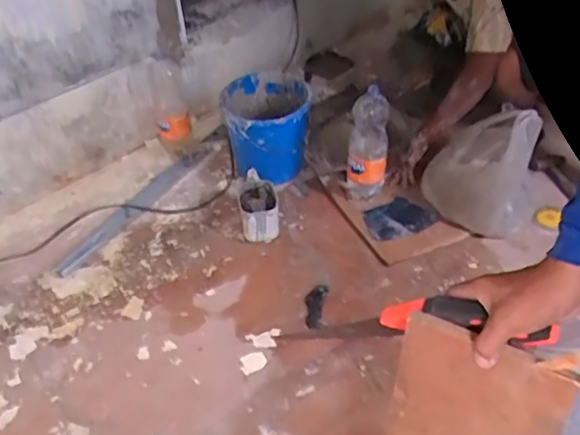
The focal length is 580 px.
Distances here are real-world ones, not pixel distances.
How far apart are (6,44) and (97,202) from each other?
509 millimetres

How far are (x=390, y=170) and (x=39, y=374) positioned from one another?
1.132m

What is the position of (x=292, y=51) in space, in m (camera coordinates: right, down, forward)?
(0.011, -0.664, 2.326)

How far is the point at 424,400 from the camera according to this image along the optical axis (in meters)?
0.668

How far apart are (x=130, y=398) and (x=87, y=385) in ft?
0.340

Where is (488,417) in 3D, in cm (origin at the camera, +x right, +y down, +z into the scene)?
(21.4, 21.6, 62.7)

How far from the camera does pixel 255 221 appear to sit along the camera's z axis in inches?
62.81

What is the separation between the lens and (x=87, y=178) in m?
1.916

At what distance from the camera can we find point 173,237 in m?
1.725

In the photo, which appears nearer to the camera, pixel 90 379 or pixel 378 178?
pixel 90 379

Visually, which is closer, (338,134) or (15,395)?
(15,395)

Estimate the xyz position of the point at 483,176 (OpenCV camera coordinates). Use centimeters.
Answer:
(52.8, -11.1, 158.9)

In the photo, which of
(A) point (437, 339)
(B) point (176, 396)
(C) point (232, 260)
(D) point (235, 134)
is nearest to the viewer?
(A) point (437, 339)

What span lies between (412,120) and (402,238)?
2.066 feet

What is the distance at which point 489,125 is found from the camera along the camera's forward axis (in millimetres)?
1600

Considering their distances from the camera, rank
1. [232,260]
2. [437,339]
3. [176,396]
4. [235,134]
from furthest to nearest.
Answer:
[235,134], [232,260], [176,396], [437,339]

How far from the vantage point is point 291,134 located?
1754 millimetres

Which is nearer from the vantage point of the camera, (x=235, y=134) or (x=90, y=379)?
(x=90, y=379)

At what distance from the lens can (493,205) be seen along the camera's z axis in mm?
1535

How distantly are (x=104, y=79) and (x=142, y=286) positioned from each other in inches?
27.38

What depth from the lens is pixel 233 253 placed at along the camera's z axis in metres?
1.633

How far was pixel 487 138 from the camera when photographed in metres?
1.593

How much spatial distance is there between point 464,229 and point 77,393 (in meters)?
1.057
